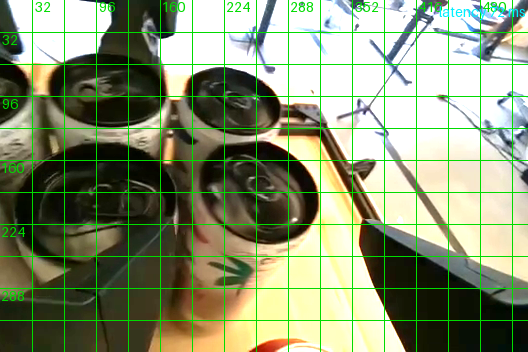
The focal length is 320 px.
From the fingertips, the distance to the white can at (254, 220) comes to 0.8in.
